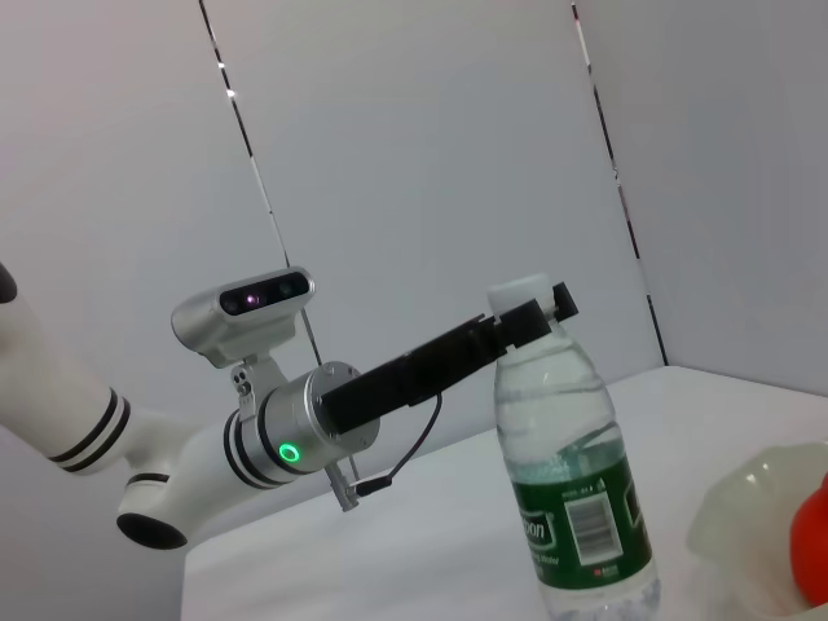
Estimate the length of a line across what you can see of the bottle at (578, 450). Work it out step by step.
True span ≈ 6.0 cm
Opposite edges: (508, 469), (623, 439)
Apparent span = √((623 - 508)² + (469 - 439)²) = 119 px
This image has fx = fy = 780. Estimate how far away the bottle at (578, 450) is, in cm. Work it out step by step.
Depth = focal length × true span / apparent span = 780 × 6.0 / 119 = 39.3 cm
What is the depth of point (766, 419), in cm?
71.5
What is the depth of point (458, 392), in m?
0.91
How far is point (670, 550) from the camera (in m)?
0.54
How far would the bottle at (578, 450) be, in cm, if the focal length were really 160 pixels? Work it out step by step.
Depth = focal length × true span / apparent span = 160 × 6.0 / 119 = 8.1 cm
